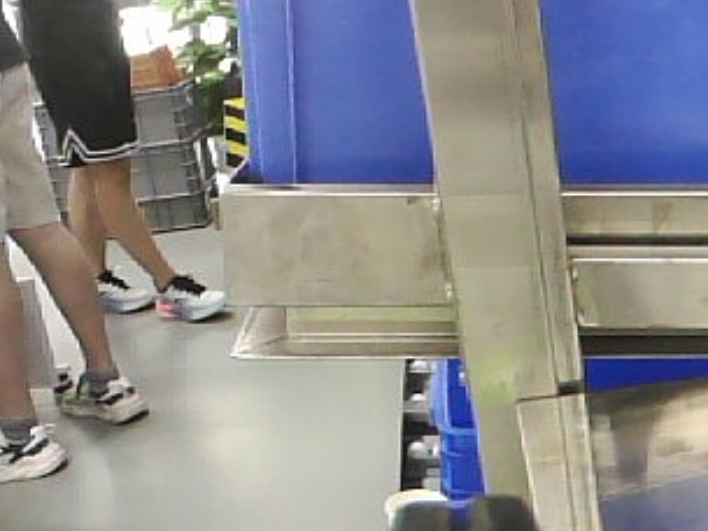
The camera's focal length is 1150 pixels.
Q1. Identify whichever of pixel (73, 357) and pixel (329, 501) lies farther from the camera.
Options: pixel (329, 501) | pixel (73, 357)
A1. pixel (73, 357)

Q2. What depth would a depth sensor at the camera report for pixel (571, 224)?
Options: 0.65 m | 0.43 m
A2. 0.65 m

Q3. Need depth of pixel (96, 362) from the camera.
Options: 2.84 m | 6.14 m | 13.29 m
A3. 2.84 m

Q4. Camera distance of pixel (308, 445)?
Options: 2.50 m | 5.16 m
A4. 2.50 m

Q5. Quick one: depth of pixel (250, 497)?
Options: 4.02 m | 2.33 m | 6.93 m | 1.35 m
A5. 2.33 m

